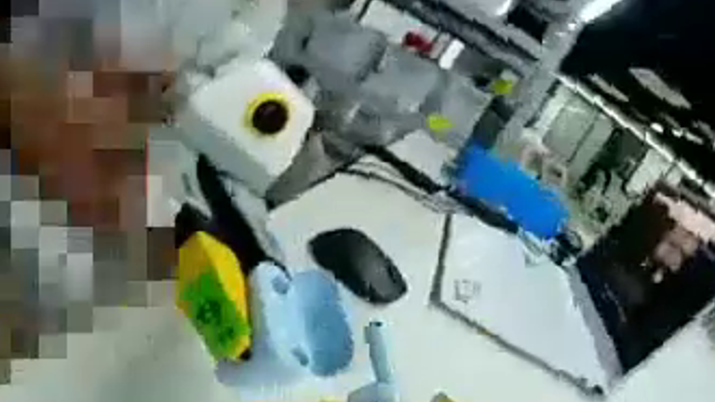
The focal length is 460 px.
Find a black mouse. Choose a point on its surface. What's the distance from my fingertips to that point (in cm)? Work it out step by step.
Where the fingertips would meet: at (425, 376), depth ≈ 12.8 cm
Black mouse: at (344, 249), depth ≈ 41.6 cm
Ahead = object depth − fingertip depth = 41.6 − 12.8 = 28.8 cm
Right of the fingertips ≈ -5.0 cm
Down from the fingertips ≈ -0.1 cm
Distance = √(ahead² + right² + down²) = √(28.8² + (-5.0)² + (-0.1)²) = 29.2 cm
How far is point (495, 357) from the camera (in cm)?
43.3
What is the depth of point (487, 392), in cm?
37.2
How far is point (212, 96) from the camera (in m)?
0.221
